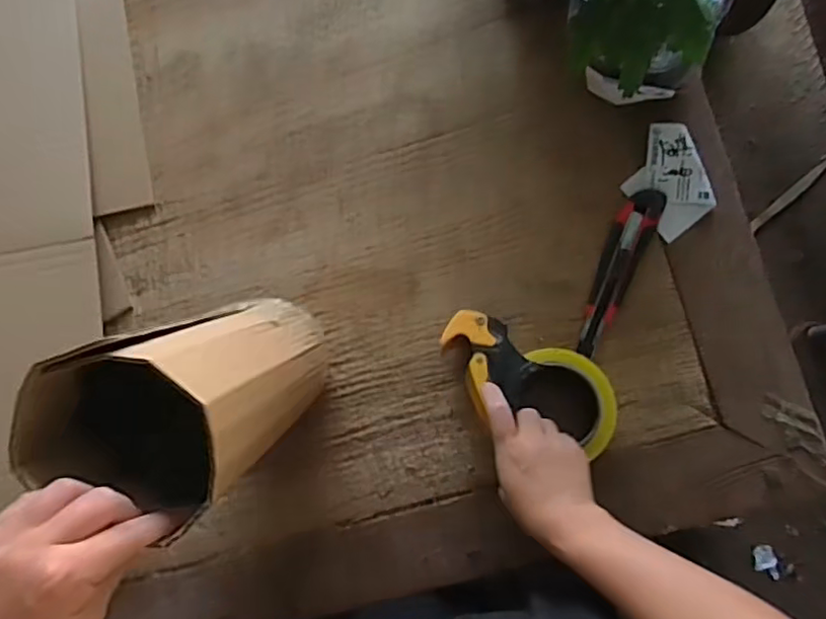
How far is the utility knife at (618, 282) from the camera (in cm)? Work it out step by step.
Opposite edges: (652, 189), (576, 350)
Actual size across the view ≈ 18.1 cm
Apparent size = √((652 - 576)² + (350 - 189)²) = 178 px
Focal length ≈ 620 px
Depth = focal length · actual size / apparent size = 620 · 18.1 / 178 = 63.0 cm
